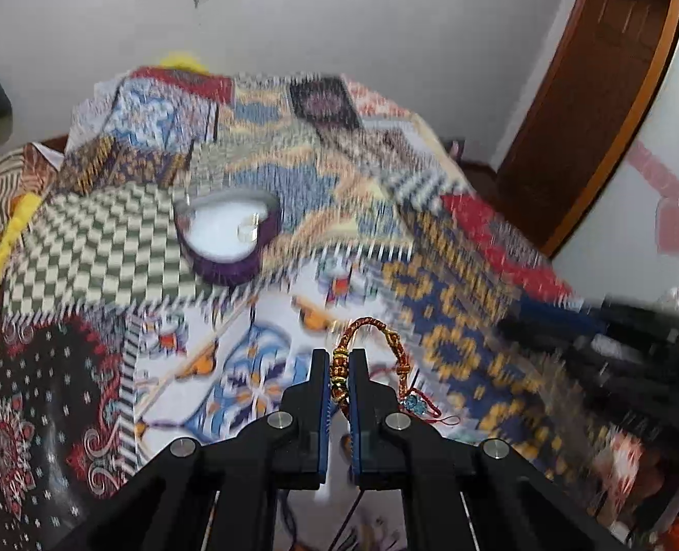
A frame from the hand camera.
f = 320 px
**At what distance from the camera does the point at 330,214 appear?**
about 30.3 centimetres

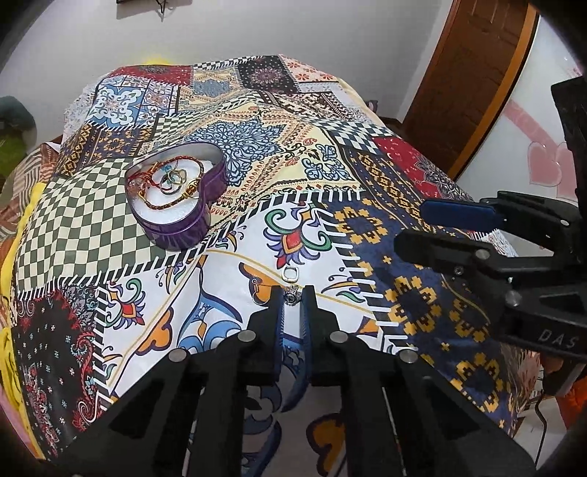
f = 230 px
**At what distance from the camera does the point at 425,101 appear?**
about 149.0 centimetres

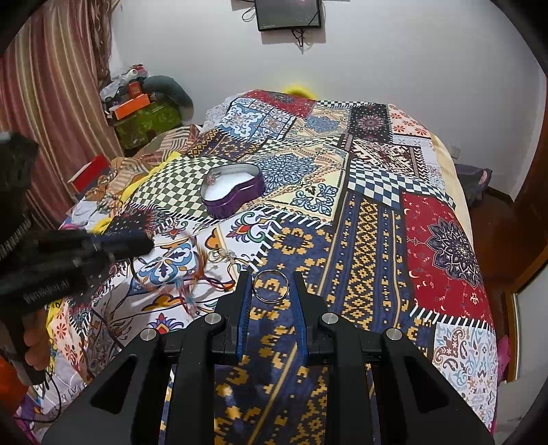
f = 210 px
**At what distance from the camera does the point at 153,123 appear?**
about 134.7 centimetres

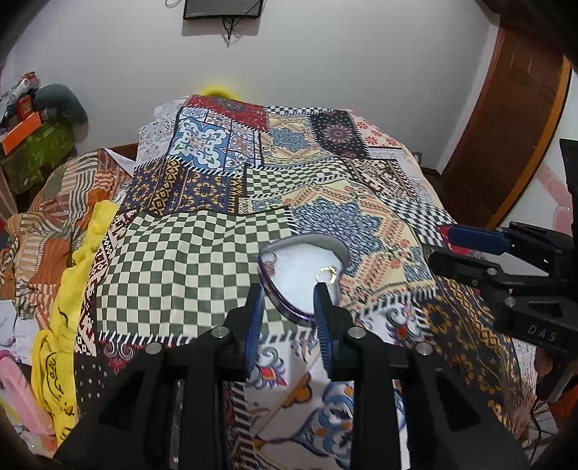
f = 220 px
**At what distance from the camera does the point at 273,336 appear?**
about 21.2 centimetres

